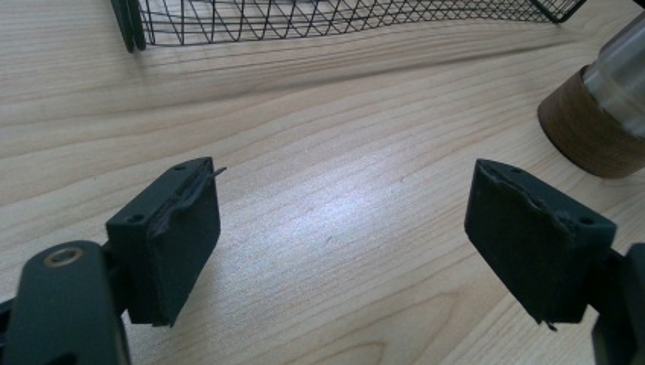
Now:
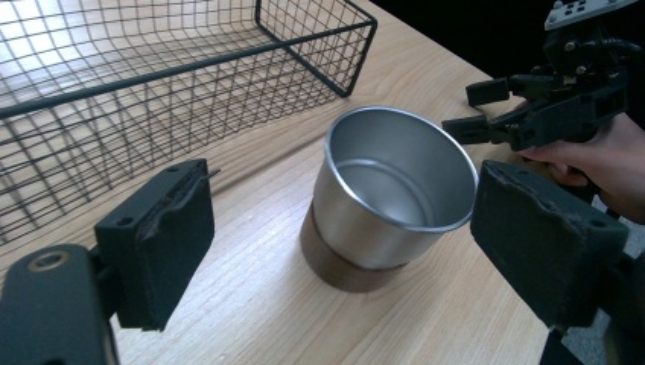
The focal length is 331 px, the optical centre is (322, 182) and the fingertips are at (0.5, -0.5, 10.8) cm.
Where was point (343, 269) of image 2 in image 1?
[606, 138]
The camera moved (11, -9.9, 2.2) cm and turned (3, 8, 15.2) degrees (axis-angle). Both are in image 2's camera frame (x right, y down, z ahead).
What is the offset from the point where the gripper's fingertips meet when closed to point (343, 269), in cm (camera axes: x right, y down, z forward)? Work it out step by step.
Same point in image 1: (606, 138)
Lens distortion: small
With the camera's turn undone = (606, 138) rotated by (-3, -8, -15.2) degrees = (516, 99)
Parallax in x = 516 - 343 = 173 px
Pixels from centre = 516 - 322 = 194 px
Depth = (focal length · move right - pixels from centre · move ahead) / parallax = (331 · 11 - 194 · 2.2) / 173 = (3641 - 426.8) / 173 = 3214.2 / 173 = 18.6 cm
Right of the camera = (x - centre x) · depth / focal length = (343 - 322) · 18.6 / 331 = 1.2 cm
Down from the camera = (y - centre y) · depth / focal length = (269 - 182) · 18.6 / 331 = 4.9 cm
From the fingertips = (right, down, depth) - fingertips = (1.2, 4.9, 18.6) - (0.5, -0.5, 10.8) = (0.7, 5.4, 7.8) cm
Between the fingers? no
